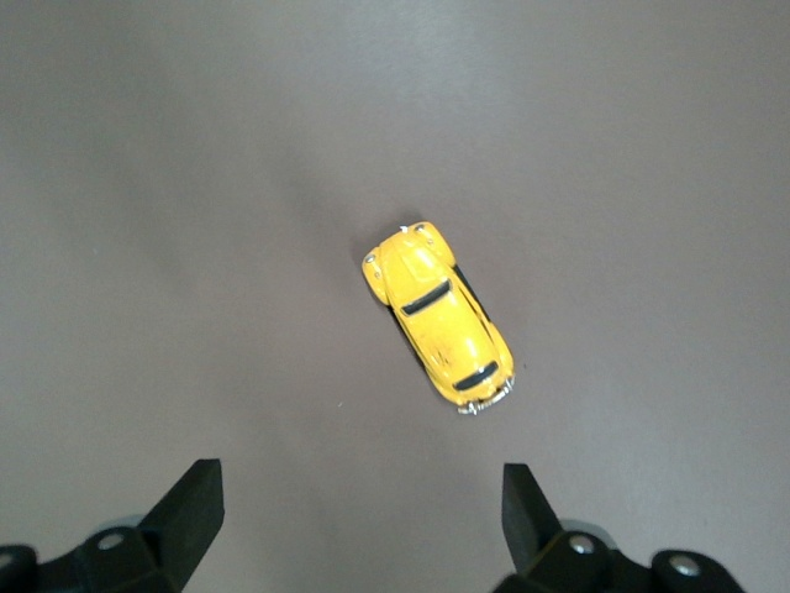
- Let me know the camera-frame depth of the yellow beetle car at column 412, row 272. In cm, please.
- About 24 cm
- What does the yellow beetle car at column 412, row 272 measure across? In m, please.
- About 0.04 m
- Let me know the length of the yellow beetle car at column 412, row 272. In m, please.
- About 0.11 m
